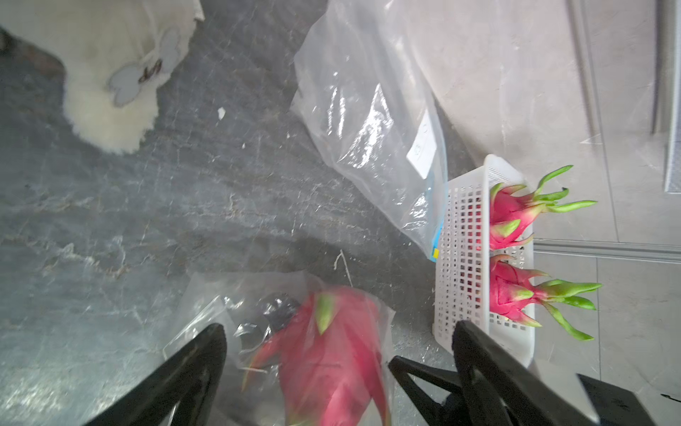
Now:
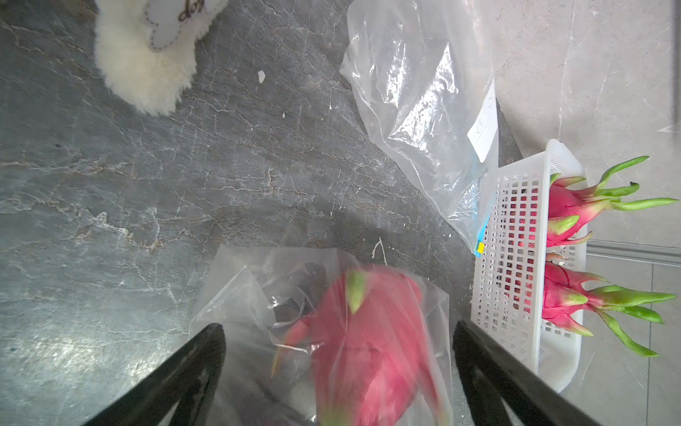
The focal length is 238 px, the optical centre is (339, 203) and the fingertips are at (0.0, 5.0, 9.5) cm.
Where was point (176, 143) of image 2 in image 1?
[141, 177]
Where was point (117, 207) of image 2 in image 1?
[83, 238]
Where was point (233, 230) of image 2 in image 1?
[197, 252]
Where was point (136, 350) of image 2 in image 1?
[103, 370]
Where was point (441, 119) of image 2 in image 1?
[381, 146]
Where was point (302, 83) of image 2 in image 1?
[260, 117]
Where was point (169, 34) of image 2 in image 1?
[131, 93]
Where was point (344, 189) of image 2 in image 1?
[305, 208]
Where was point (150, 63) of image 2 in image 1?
[114, 114]
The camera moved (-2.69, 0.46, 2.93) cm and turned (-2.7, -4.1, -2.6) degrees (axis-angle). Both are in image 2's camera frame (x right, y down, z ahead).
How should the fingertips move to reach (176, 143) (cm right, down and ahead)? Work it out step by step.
Same point in image 1: (141, 177)
Lens distortion: small, but non-square pixels can throw off triangulation
Depth ≈ 17.2 cm
Right of the camera ≈ -11.8 cm
Down from the camera ≈ -4.1 cm
From the fingertips = (right, down, depth) - fingertips = (-11.8, -4.1, 17.2) - (0.0, 5.0, 9.5) = (-11.8, -9.1, 7.7) cm
If I closed now, would that point be between the fingertips? no
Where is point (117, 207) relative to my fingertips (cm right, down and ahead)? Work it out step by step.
Same point in image 1: (83, 238)
Lens distortion: small
Corrected for the turn = (83, 238) rotated by (2.7, 4.1, 2.6) degrees = (117, 214)
Disparity in y = 214 - 207 = 7 px, too small to triangulate
Depth ≈ 15.4 cm
Right of the camera = (x - centre x) × depth / focal length = (117 - 339) × 15.4 / 238 = -14.4 cm
Down from the camera = (y - centre y) × depth / focal length = (207 - 203) × 15.4 / 238 = 0.3 cm
From the fingertips = (right, down, depth) - fingertips = (-14.4, 0.3, 15.4) - (0.0, 5.0, 9.5) = (-14.4, -4.7, 5.9) cm
If I closed now, would that point be between the fingertips? no
